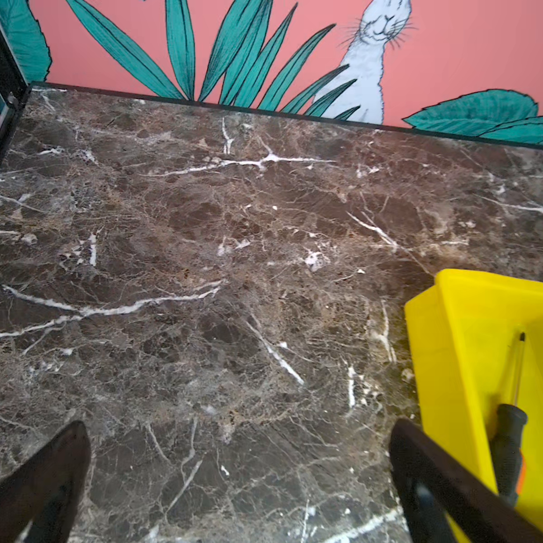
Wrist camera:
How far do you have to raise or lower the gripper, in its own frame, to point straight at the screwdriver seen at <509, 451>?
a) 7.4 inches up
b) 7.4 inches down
b) 7.4 inches down

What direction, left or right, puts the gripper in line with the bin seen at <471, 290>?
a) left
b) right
b) right

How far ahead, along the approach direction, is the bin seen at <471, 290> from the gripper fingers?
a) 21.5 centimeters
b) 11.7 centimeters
a) 21.5 centimeters

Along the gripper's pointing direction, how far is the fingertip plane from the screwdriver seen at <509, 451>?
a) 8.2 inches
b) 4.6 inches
b) 4.6 inches

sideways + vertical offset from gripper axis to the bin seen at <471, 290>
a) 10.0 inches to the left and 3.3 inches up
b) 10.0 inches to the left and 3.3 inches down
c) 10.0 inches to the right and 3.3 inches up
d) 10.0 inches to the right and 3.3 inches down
d) 10.0 inches to the right and 3.3 inches down

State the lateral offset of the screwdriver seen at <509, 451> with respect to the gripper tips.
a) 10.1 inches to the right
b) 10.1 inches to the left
a) 10.1 inches to the right

